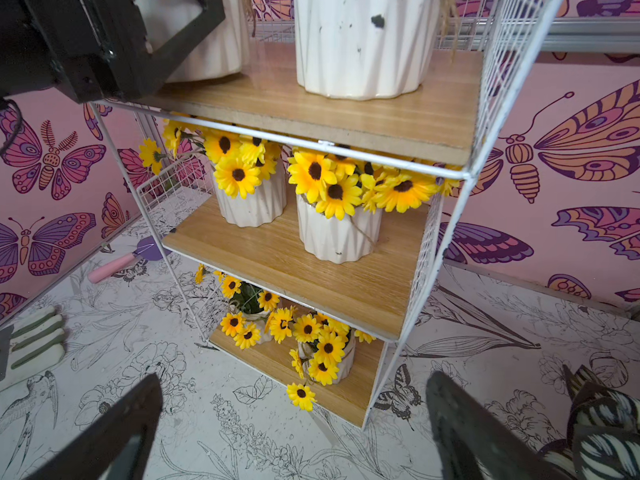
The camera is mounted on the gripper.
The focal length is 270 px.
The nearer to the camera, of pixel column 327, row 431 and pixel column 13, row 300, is pixel column 327, row 431.
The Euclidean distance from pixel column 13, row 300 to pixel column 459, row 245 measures 1.04 m.
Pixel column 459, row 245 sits 0.63 m from the camera.
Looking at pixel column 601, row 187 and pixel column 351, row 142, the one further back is pixel column 601, row 187.
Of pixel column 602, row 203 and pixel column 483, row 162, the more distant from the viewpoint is pixel column 602, row 203.
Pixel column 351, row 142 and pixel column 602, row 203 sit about 0.56 m from each other.
